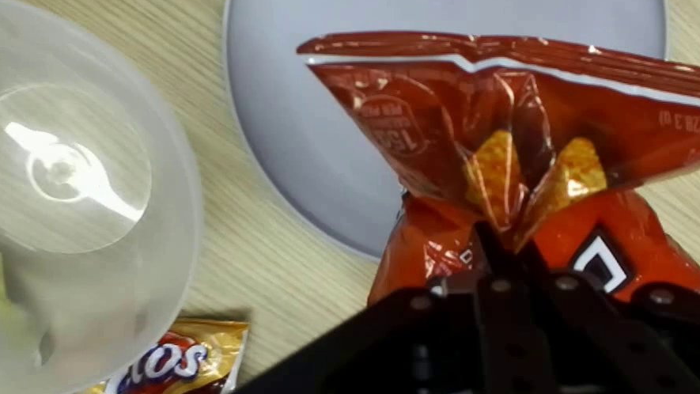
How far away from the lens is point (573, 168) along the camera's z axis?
0.471ft

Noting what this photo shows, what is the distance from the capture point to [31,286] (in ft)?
1.206

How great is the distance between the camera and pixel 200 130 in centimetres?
35.8

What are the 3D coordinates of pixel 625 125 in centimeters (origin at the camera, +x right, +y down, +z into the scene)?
(6.8, -1.8, 13.9)

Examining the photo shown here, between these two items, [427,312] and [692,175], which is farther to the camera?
[692,175]

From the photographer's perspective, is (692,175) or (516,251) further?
(692,175)

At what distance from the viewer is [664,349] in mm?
93

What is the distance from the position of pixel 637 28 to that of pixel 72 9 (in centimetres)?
33.0

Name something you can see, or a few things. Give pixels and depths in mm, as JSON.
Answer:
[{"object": "frosted bowl", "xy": [82, 290], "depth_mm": 376}, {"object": "brown-and-gold chip bag", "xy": [161, 386], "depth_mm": 370}, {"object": "red chip bag", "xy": [391, 101], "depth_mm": 152}]

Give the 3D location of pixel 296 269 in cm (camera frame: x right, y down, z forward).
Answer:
(-3.5, 4.8, 38.5)

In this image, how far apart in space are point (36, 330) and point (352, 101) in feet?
0.959

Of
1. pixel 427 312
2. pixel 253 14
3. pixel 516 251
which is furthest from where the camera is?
pixel 253 14

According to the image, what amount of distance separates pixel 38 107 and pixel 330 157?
6.67 inches

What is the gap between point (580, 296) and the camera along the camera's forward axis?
0.119 metres

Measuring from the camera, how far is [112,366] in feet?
1.078

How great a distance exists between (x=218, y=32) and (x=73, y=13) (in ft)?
0.259

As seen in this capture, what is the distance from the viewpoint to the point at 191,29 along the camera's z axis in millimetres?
343

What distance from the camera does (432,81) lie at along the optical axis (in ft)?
0.483
